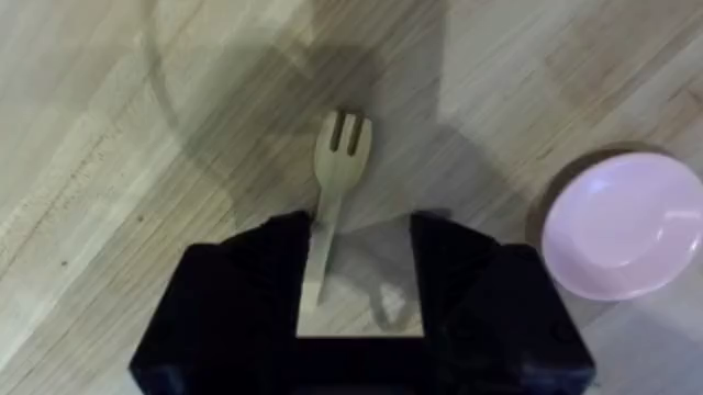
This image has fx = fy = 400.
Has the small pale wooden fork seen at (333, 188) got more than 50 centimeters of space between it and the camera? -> no
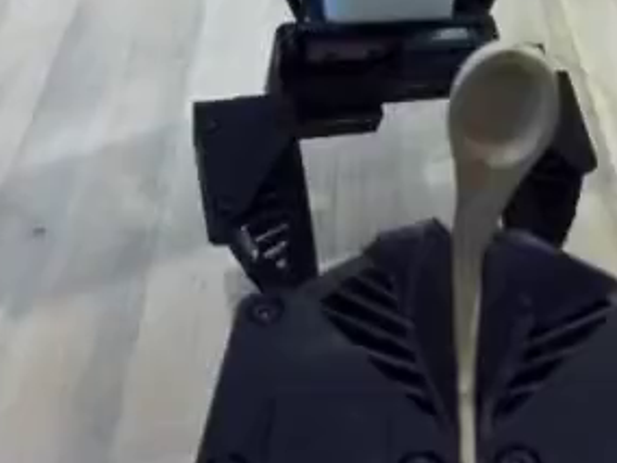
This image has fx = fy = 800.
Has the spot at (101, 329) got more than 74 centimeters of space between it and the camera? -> no
